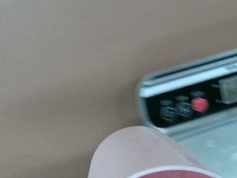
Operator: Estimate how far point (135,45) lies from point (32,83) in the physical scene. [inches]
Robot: 3.8 in.
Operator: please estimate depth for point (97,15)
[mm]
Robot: 290 mm.
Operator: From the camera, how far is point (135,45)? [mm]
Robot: 301 mm.
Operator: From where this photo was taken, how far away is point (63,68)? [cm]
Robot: 29.3 cm.
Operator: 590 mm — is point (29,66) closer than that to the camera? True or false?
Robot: True.
